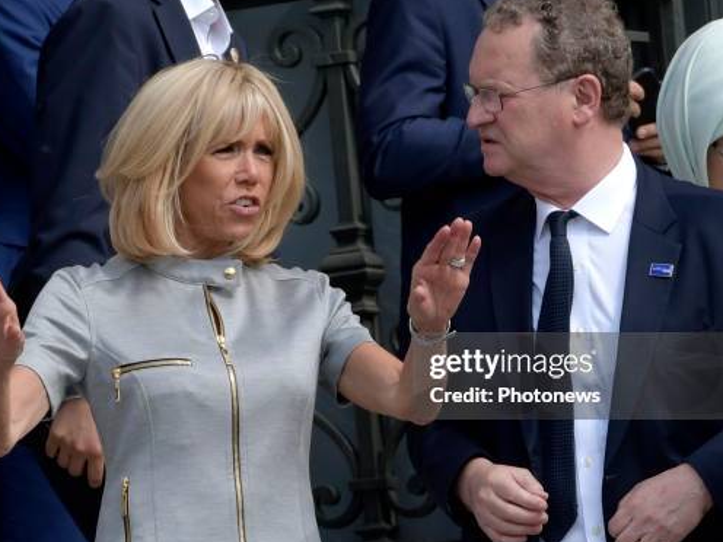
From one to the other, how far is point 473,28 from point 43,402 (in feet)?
8.45

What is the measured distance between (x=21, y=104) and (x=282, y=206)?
5.60 ft

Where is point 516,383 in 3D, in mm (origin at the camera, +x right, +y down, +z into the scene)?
(305, 222, 9182)

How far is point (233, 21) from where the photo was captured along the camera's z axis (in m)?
13.4

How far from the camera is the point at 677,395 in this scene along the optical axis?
902 centimetres

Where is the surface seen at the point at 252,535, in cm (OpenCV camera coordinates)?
(-19, 47, 821)

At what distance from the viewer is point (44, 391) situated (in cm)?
818

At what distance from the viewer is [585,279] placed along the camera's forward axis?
9.19 meters

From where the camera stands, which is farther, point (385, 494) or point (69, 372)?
point (385, 494)

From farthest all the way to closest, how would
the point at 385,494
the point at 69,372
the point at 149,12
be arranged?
1. the point at 385,494
2. the point at 149,12
3. the point at 69,372

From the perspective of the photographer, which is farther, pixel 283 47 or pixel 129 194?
pixel 283 47

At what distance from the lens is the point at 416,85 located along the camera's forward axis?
1028cm

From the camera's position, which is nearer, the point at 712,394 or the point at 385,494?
the point at 712,394

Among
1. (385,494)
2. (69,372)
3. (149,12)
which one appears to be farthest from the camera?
(385,494)

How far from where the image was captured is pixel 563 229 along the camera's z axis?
927 centimetres

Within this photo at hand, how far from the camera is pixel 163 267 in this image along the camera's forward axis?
865cm

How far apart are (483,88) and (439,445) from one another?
77 cm

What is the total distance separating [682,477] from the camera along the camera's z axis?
8.83 m

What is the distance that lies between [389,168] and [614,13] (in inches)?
29.1

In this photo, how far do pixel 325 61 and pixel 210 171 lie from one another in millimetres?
4507

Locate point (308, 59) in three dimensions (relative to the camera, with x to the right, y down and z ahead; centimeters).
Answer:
(-15, -60, 1329)

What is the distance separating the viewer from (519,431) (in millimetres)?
9135

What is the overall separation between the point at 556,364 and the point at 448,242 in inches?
44.1
